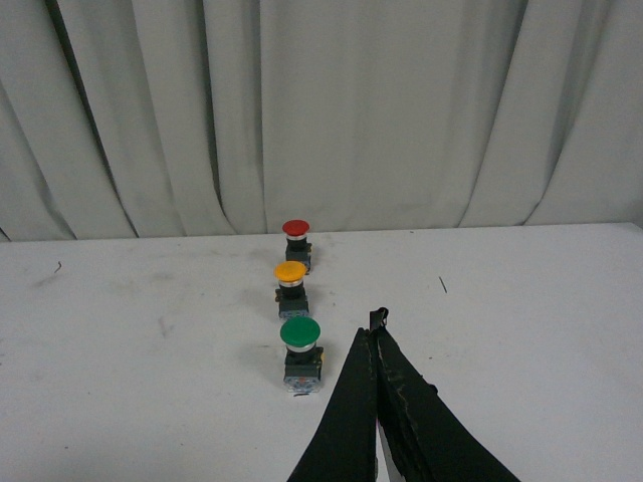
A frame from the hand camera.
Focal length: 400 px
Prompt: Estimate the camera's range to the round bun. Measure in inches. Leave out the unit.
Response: not found

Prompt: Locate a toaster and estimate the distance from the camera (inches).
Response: not in this picture

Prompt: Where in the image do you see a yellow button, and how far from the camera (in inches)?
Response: 290,283, 18.3 inches

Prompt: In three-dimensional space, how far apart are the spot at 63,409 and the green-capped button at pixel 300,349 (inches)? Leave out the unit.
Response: 10.0

